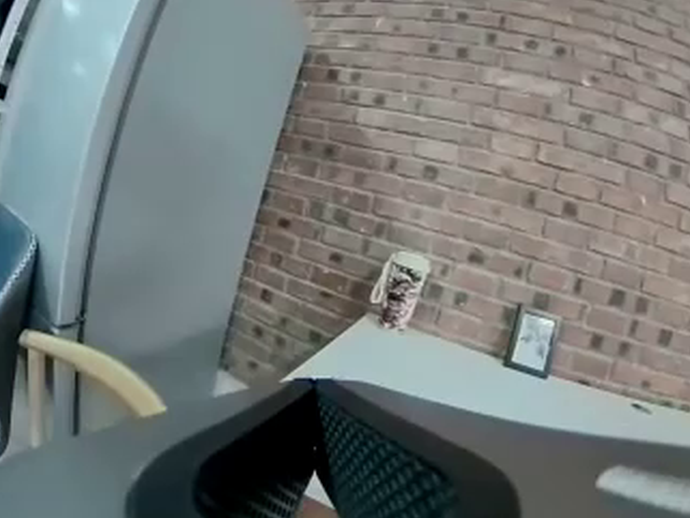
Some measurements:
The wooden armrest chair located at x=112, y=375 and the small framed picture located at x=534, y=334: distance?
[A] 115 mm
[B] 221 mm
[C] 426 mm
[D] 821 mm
[D]
